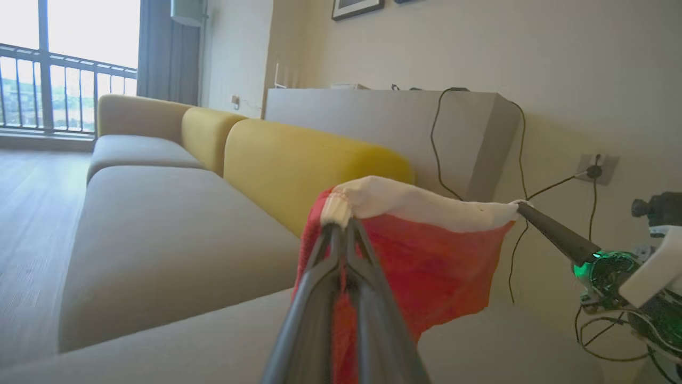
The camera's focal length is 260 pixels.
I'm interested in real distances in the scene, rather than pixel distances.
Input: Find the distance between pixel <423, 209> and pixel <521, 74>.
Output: ~106.1 centimetres
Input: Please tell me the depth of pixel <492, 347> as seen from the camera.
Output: ~46.1 centimetres
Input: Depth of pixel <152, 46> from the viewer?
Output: ~285.9 centimetres
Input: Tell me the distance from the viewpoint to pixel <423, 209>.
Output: ~13.6 centimetres
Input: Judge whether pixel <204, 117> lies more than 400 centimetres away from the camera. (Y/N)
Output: N
